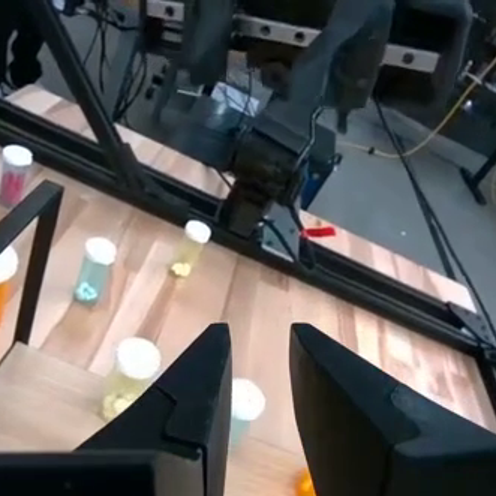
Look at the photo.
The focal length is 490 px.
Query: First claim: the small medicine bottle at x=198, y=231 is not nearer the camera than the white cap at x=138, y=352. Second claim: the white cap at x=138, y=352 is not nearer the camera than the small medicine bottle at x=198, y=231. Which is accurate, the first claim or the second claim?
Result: the first claim
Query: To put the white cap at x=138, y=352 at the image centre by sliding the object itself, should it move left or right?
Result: right
